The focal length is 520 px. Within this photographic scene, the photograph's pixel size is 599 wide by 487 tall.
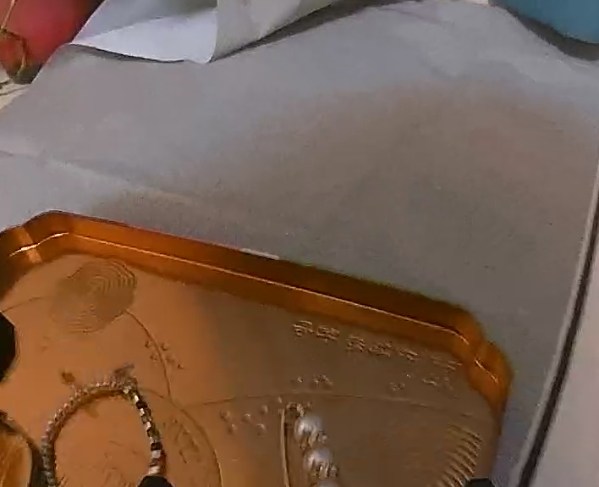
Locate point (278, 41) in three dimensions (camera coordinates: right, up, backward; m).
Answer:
(-0.020, 0.188, -0.460)

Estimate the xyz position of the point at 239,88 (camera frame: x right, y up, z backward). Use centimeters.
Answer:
(-4.5, 11.9, -38.5)

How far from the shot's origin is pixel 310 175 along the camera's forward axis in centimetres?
28.8

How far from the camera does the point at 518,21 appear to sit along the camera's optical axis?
0.469 metres

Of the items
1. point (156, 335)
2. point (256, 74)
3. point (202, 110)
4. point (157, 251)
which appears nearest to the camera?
point (156, 335)

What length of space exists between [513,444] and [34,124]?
41.1 cm

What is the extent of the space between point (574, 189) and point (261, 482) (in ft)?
0.767

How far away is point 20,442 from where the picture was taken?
0.575 feet

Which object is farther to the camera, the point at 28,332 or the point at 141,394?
the point at 28,332

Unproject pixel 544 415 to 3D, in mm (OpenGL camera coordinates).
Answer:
(91, -60, -169)

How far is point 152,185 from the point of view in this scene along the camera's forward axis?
0.970 ft

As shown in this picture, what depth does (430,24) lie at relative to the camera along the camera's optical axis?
0.483 metres

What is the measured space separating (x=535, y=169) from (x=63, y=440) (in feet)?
0.926

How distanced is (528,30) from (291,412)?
0.459 metres

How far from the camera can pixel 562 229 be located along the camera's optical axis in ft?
0.805

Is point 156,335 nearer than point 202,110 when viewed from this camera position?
Yes

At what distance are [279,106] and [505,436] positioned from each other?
26.6 cm

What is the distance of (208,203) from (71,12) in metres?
0.328

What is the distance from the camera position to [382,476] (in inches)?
6.18

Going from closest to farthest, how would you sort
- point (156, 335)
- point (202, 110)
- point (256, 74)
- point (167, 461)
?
point (167, 461) < point (156, 335) < point (202, 110) < point (256, 74)

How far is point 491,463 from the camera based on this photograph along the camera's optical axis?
15.5cm

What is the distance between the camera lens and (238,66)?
16.52 inches

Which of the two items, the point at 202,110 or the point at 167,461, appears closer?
the point at 167,461
